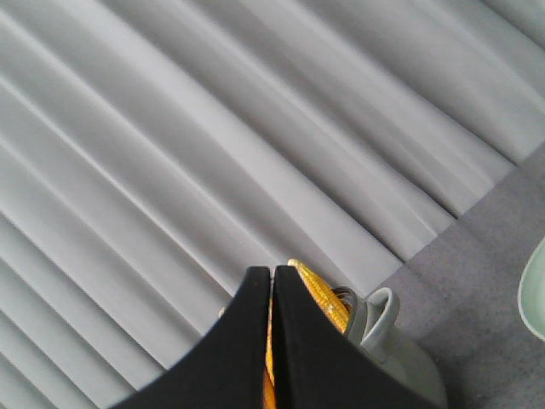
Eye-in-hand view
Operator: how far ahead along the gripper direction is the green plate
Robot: 0.239 m.
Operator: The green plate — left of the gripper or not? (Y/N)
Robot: N.
